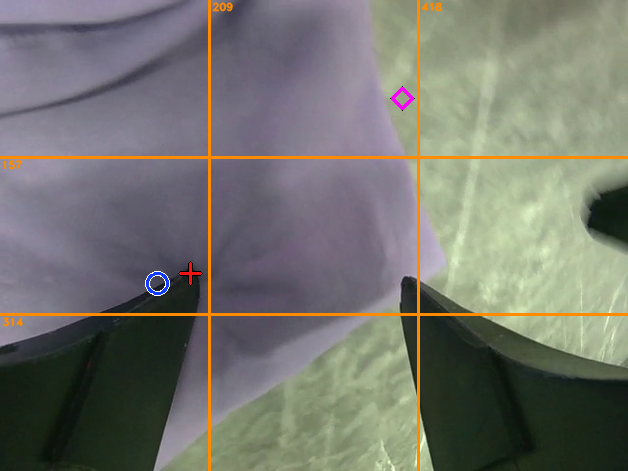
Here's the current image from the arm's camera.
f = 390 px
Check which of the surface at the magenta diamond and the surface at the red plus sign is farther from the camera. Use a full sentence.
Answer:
Comparing the surface at the magenta diamond with the surface at the red plus sign, the object at greater depth is the surface at the magenta diamond.
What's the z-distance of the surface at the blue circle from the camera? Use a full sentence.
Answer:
The scene depth at the surface at the blue circle is 144 mm.
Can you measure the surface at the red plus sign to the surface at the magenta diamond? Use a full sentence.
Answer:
From the surface at the red plus sign to the surface at the magenta diamond it is 123 mm.
